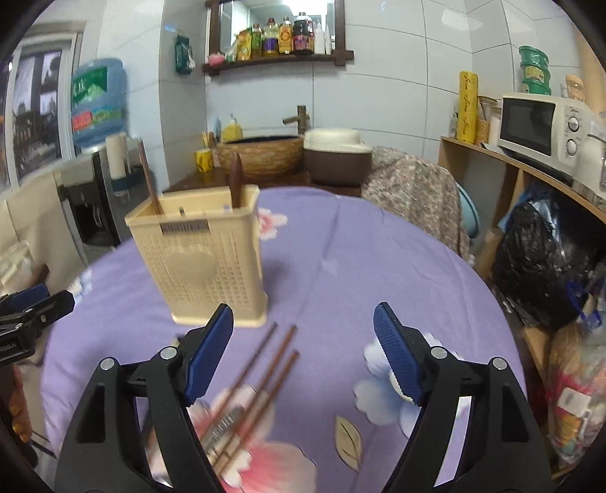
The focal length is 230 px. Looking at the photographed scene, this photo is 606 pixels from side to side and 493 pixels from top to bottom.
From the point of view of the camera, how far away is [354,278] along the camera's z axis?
1.152ft

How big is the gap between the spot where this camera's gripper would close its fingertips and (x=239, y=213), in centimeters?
10.9

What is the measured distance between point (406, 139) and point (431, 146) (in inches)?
6.13

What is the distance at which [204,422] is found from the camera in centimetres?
16.5

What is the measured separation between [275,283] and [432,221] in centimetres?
66.6

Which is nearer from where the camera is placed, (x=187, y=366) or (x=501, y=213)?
(x=187, y=366)

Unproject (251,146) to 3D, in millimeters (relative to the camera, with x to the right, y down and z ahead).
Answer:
(-181, -341, 748)

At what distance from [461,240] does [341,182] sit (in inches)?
21.48

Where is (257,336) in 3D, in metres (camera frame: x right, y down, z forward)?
(-0.056, 0.110, 0.265)

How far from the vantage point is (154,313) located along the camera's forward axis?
283 millimetres

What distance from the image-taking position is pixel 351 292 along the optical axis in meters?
0.33

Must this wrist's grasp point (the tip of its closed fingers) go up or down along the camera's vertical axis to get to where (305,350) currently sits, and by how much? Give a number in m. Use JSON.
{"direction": "down", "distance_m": 0.083}

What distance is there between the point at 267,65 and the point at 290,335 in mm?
1222

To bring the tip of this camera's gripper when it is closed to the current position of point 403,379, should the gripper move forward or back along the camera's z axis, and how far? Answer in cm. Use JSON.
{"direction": "back", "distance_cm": 5.6}

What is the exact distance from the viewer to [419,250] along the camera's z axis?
0.41 metres

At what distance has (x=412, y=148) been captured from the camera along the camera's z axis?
3.480 ft

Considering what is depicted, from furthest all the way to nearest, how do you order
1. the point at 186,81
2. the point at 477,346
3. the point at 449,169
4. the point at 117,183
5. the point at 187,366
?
the point at 449,169 > the point at 186,81 > the point at 117,183 > the point at 477,346 > the point at 187,366

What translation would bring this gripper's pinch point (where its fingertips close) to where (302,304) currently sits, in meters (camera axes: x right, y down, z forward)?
(-0.002, 0.044, 0.181)

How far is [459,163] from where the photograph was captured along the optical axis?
3.368ft

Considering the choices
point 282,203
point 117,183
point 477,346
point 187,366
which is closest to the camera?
point 187,366

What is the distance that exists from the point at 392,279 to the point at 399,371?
286 millimetres

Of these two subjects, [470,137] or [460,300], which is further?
[470,137]

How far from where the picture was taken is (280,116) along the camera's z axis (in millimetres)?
1064

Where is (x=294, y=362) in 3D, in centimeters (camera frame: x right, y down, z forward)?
(-1.0, 12.9, 23.4)

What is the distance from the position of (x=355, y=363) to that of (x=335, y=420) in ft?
0.24

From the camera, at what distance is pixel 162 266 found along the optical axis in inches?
8.77
